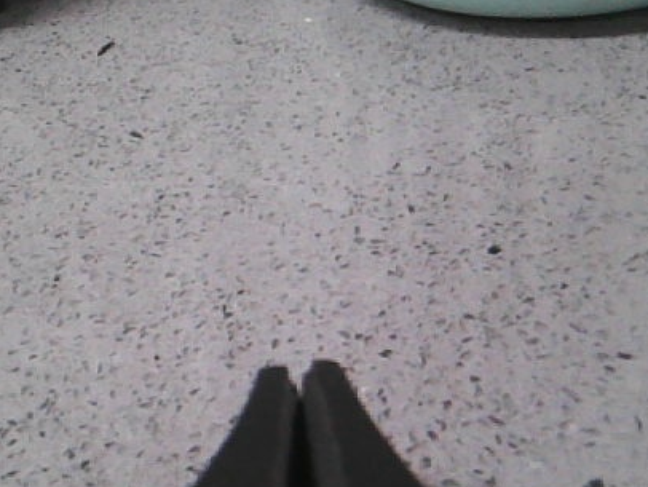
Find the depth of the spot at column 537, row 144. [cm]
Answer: It's roughly 23.6cm from the lens.
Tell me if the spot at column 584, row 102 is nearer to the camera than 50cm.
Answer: Yes
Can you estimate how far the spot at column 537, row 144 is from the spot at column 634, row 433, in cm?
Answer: Approximately 10.3cm.
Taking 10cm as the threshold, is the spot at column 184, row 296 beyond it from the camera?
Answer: Yes
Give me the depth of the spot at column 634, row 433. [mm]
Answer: The spot at column 634, row 433 sits about 158mm away.
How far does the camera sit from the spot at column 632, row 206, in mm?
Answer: Depth: 210mm.
